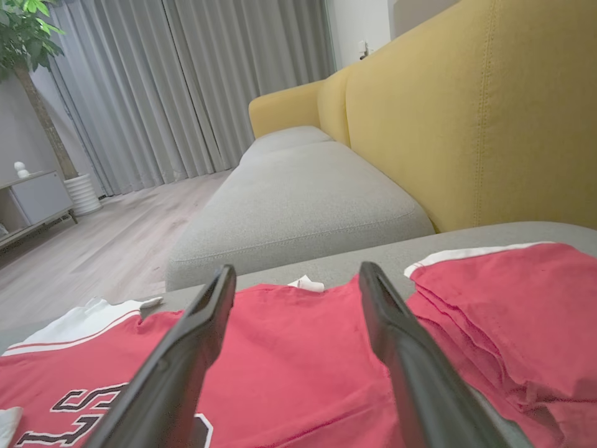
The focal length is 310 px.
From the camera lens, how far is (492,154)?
48.1 cm

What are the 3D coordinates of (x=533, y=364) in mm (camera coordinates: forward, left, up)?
(167, -134, -80)

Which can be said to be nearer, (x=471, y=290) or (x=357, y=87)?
(x=471, y=290)

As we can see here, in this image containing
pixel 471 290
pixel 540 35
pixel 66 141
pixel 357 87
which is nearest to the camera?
pixel 471 290

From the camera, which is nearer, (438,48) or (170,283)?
(438,48)

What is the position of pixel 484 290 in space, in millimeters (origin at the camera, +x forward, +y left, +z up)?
(221, -136, -49)

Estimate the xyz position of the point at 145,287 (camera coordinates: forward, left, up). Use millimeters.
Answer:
(1245, 637, -266)

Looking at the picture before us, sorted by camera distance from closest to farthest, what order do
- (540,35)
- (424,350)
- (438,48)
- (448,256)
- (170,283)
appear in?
(424,350), (448,256), (540,35), (438,48), (170,283)

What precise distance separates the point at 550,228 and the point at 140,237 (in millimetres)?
2012

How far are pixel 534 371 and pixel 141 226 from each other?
7.612ft

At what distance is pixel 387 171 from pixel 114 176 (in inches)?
144.04

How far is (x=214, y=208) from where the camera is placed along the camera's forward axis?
793 millimetres

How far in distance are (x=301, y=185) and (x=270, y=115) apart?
220.2cm

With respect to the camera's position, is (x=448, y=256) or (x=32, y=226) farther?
(x=32, y=226)

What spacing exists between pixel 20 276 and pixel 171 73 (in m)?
2.482

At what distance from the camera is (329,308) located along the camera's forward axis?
0.279 m

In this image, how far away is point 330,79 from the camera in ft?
6.483

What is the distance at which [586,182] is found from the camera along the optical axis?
0.480 meters

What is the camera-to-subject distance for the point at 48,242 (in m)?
2.292

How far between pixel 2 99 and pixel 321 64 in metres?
2.964

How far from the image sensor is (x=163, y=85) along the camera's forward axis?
10.943ft

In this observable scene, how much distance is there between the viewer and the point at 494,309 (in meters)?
0.200

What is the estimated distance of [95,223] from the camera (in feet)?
8.367
